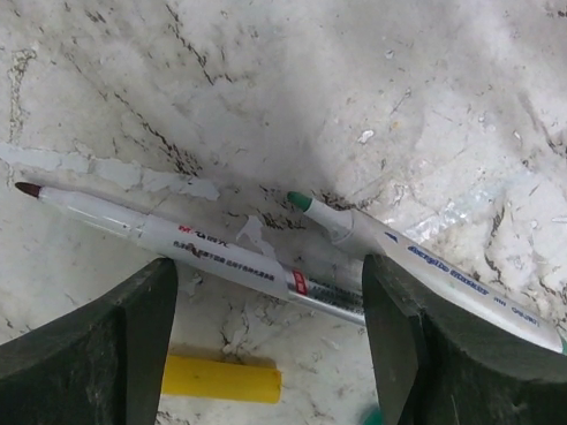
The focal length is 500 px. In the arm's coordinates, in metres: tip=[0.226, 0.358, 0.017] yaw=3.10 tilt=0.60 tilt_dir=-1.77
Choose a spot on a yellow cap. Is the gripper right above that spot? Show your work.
Yellow cap: pixel (196, 378)
Where the gripper would land: (269, 262)
Gap right in the image ≈ -0.023 m
Gap up in the image ≈ -0.038 m
Image right, in the arm's axes = (cos(yaw), sin(yaw)) = (cos(3.10), sin(3.10)) = (-0.999, 0.042)
Image up, in the arm's axes = (-sin(yaw), cos(yaw)) = (-0.042, -0.999)
Move = gap right * image right + gap up * image up = -0.023 * (-0.999, 0.042) + (-0.038) * (-0.042, -0.999) = (0.025, 0.037) m
Target = tip + move = (0.226, 0.358) + (0.025, 0.037) = (0.251, 0.395) m
Length of the move = sqrt(0.025^2 + 0.037^2) = 0.045 m
Lined up (within 0.02 m)? 0.045 >= 0.02, so no
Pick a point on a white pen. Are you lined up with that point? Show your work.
White pen: pixel (172, 240)
Where the gripper would land: (269, 262)
Gap right in the image ≈ -0.028 m
Gap up in the image ≈ 0.008 m
Image right, in the arm's axes = (cos(yaw), sin(yaw)) = (cos(3.10), sin(3.10)) = (-0.999, 0.042)
Image up, in the arm's axes = (-sin(yaw), cos(yaw)) = (-0.042, -0.999)
Move = gap right * image right + gap up * image up = -0.028 * (-0.999, 0.042) + 0.008 * (-0.042, -0.999) = (0.028, -0.009) m
Target = tip + move = (0.226, 0.358) + (0.028, -0.009) = (0.254, 0.349) m
Length of the move = sqrt(0.028^2 + (-0.009)^2) = 0.029 m
Lined up (within 0.02 m)? 0.029 >= 0.02, so no
